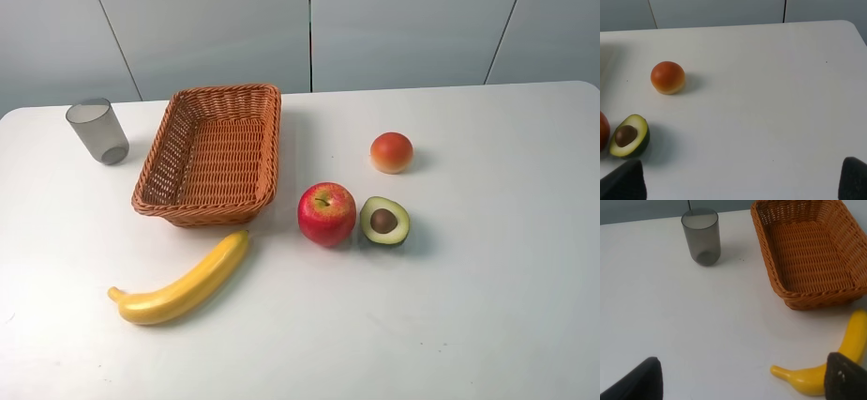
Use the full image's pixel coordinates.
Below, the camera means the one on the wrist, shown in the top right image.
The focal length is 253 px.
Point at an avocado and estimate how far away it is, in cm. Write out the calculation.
Location: (641, 140)
Opposite edges: (621, 157), (641, 117)
Apparent size = √((641 − 621)² + (157 − 117)²) = 45 px
Physical size ≈ 6.9 cm
Depth = focal length × physical size / apparent size = 253 × 6.9 / 45 = 38.8 cm
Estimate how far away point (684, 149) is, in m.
0.417
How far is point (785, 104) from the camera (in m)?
0.471
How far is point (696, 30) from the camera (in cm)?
62.9
